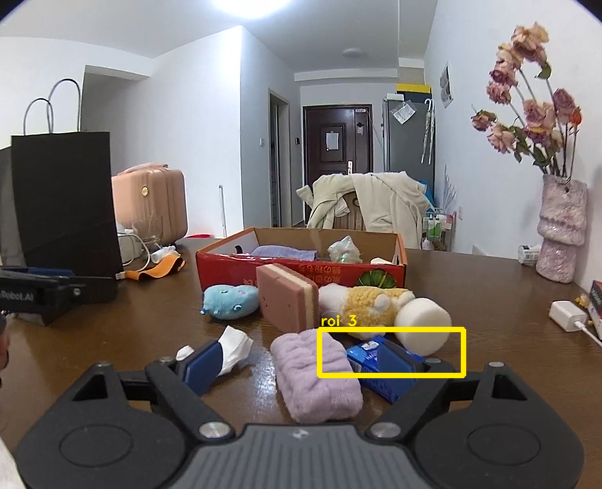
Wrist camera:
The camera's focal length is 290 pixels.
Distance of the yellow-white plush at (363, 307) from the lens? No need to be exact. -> The yellow-white plush at (363, 307) sits about 30 cm away.
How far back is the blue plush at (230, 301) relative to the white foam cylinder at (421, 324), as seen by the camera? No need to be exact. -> 9 cm, approximately.
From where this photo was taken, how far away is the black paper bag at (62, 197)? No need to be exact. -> That's 39 cm.
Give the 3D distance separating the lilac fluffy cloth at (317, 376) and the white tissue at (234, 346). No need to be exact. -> It's about 11 cm.
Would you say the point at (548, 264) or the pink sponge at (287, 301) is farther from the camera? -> The point at (548, 264) is more distant.
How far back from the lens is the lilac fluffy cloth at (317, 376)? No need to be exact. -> Maybe 21 cm.
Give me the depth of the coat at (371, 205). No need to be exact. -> Looks like 122 cm.
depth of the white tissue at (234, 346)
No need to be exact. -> I'd say 28 cm.
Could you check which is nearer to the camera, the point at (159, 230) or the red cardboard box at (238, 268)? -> The red cardboard box at (238, 268) is nearer the lens.
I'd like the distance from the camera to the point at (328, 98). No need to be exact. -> That's 444 cm.
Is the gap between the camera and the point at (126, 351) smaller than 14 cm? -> no
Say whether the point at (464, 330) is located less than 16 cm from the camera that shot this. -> no
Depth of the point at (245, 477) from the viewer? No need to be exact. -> 4 cm or so.
